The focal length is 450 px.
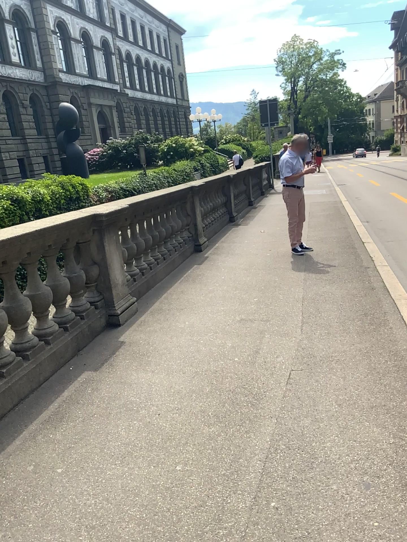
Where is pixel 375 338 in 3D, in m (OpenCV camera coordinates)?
(1.32, 0.56, 3.45)

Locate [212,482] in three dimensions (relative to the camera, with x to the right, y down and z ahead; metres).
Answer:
(0.04, 1.01, 2.08)

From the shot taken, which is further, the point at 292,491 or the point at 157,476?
the point at 157,476

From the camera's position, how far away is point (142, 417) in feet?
8.66

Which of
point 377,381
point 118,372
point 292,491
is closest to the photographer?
point 292,491

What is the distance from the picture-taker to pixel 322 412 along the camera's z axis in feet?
8.43

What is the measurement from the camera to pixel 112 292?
13.5 ft

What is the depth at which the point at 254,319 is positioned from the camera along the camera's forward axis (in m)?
4.08

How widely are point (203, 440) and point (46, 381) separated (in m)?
1.29

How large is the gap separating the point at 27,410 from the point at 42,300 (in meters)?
0.80

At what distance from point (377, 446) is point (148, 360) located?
173 centimetres

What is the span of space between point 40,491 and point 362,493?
1452mm

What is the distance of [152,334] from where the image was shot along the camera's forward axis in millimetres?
3859

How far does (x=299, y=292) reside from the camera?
4.75 metres

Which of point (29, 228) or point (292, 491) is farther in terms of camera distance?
point (29, 228)

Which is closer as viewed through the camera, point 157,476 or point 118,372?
point 157,476

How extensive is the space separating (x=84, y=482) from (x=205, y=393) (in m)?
0.95

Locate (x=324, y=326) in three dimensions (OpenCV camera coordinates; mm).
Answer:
(1029, 516, 3812)

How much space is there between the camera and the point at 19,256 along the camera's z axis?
2.89 meters

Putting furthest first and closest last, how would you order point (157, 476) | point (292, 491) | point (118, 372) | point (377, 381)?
point (118, 372)
point (377, 381)
point (157, 476)
point (292, 491)

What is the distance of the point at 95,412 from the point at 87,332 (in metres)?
1.16

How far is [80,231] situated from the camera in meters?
3.66

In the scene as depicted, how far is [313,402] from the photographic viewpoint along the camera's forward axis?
8.81ft
